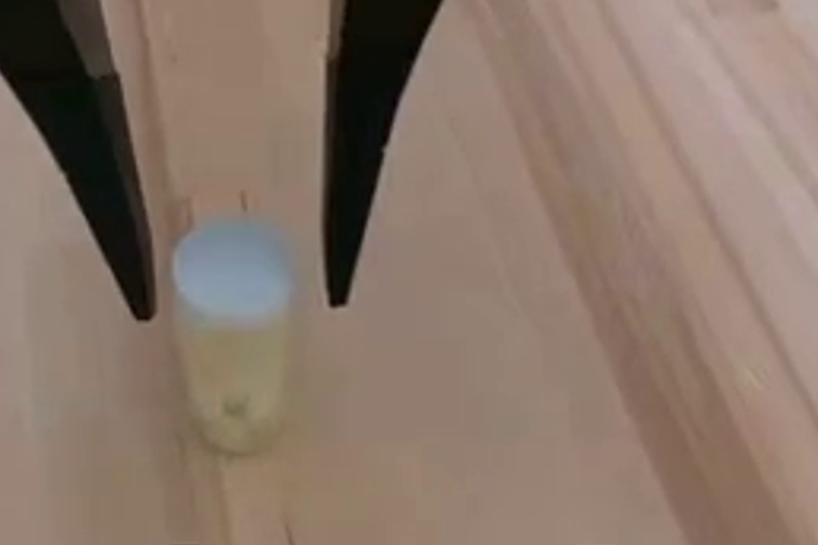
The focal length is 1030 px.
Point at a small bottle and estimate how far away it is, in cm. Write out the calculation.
Position in the image: (236, 337)
Opposite edges: (175, 337), (293, 331)
Span in the image = sqrt((293 - 175)**2 + (337 - 331)**2) = 118 px
Actual span ~ 2.7 cm
Distance from the camera = focal length * actual span / span in the image = 1030 * 2.7 / 118 = 23.6 cm
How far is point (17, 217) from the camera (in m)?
0.312
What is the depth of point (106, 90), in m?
0.208
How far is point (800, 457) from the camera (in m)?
0.275
